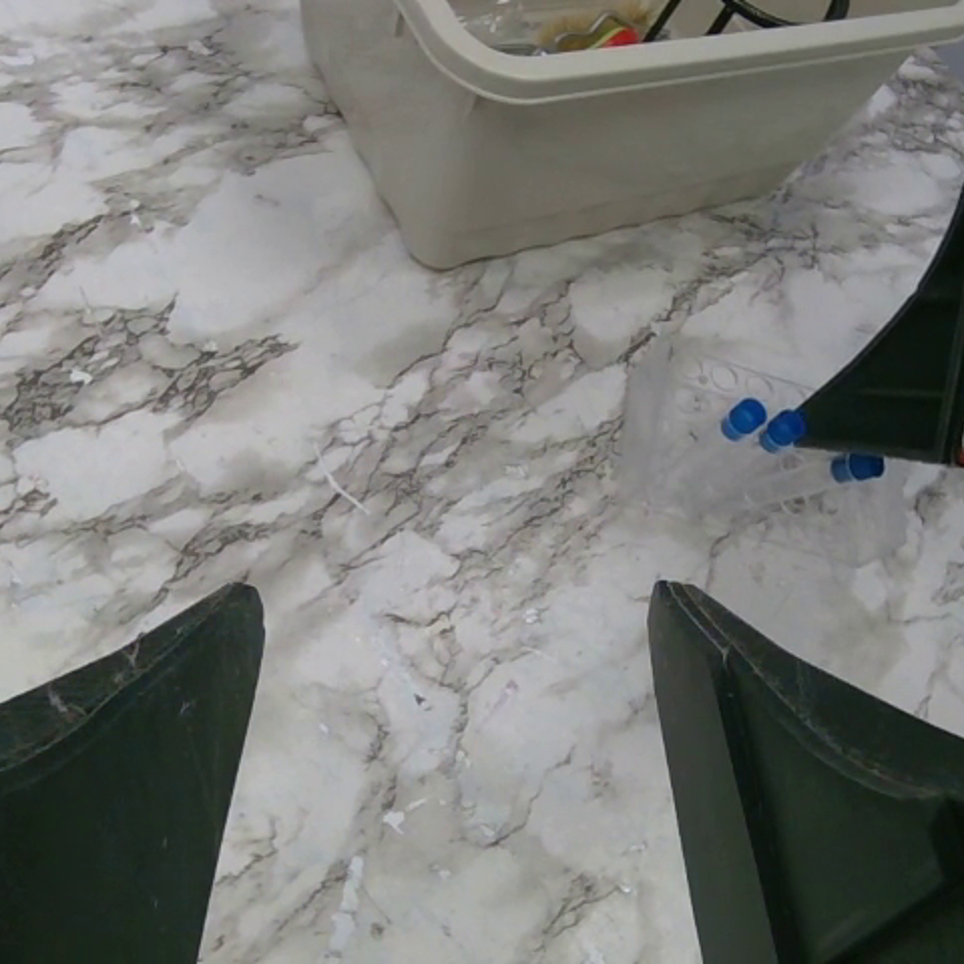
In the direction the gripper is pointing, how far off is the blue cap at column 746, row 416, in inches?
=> 6 inches
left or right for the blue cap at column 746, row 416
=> right
